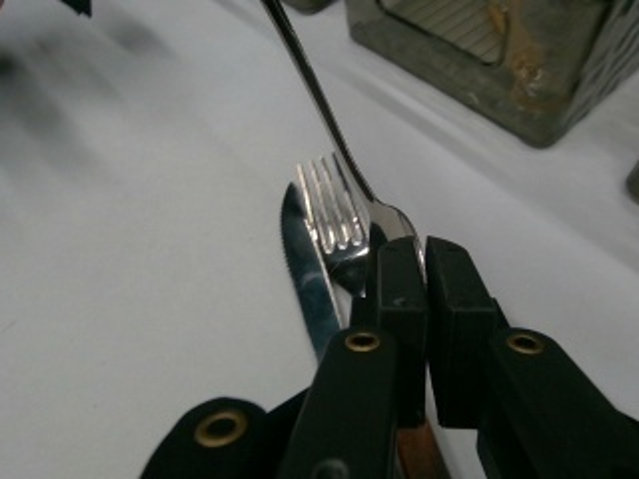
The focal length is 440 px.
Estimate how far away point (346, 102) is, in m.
0.24
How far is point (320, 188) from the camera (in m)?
0.21
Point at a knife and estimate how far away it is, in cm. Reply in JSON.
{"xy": [312, 284], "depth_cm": 18.1}
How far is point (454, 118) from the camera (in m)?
0.23
